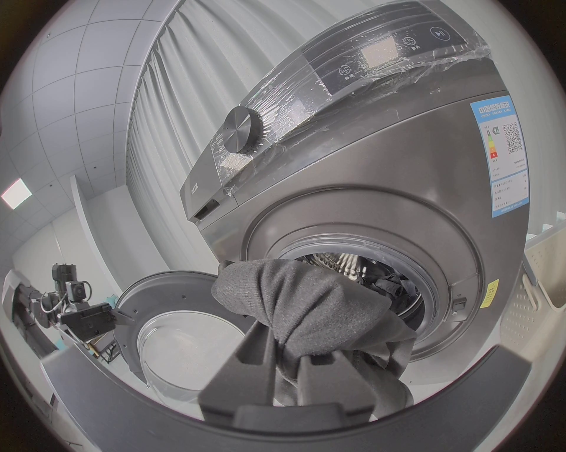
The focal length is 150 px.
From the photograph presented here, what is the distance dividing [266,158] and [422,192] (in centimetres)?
17.3

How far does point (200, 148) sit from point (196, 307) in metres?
1.040

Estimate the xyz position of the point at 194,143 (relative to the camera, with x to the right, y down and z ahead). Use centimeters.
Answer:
(-65.3, -59.8, 93.9)

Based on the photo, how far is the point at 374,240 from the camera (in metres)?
0.168

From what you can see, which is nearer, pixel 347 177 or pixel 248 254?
pixel 347 177

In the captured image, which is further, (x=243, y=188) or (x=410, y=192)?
(x=243, y=188)

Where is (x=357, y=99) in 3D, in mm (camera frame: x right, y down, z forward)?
(64, -109, 101)

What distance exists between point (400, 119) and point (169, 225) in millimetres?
2435

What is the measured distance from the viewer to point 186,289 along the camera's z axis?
27.3 cm

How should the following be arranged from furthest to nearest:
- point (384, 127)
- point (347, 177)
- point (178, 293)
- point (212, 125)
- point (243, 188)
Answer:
point (212, 125) > point (178, 293) > point (243, 188) > point (347, 177) > point (384, 127)

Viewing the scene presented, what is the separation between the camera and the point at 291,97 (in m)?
0.130

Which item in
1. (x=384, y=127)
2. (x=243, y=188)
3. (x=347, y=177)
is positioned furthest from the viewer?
(x=243, y=188)

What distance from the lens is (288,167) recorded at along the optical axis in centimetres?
17.1

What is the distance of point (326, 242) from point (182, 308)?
32.1 centimetres

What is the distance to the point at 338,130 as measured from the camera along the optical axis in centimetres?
12.6

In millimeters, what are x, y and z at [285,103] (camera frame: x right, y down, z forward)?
(2, -129, 135)

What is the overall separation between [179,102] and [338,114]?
55.28 inches

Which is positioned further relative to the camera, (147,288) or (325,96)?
(147,288)

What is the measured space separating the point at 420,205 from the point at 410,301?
294 millimetres

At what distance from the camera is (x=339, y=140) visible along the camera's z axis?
130 millimetres

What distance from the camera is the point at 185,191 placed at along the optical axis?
1.082ft

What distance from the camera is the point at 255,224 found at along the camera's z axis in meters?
0.255

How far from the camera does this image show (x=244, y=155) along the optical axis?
7.34 inches
